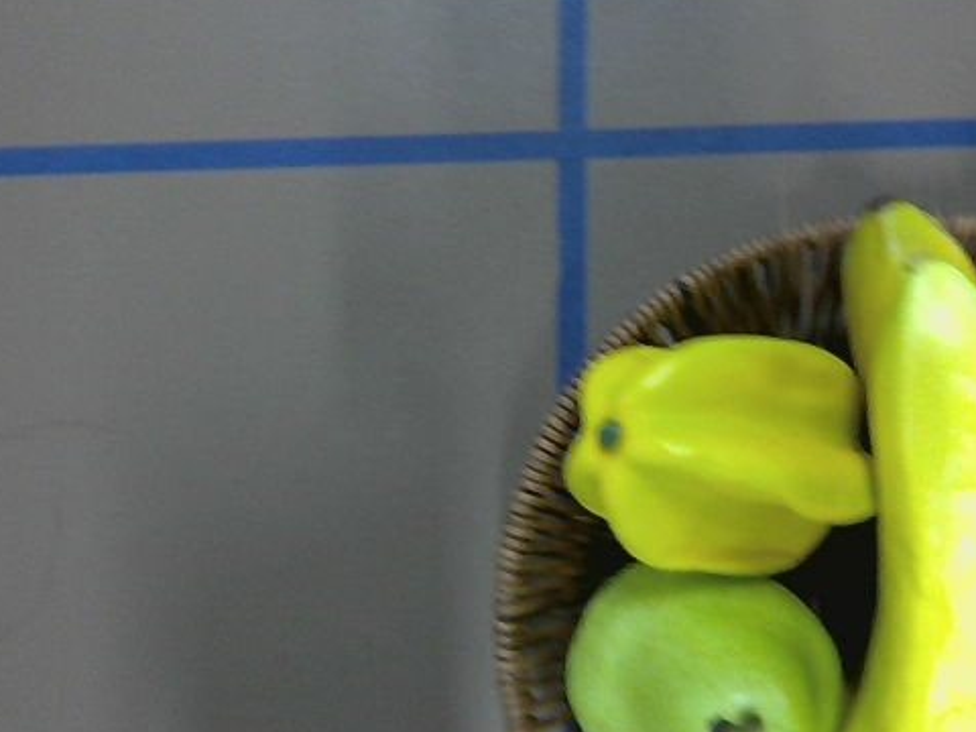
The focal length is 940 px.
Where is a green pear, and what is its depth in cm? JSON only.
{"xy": [706, 698], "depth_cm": 22.9}
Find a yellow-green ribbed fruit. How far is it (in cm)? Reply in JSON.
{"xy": [722, 454], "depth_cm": 22.9}
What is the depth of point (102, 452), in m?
0.316
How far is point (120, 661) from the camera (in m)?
0.312
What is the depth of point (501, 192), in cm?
32.4
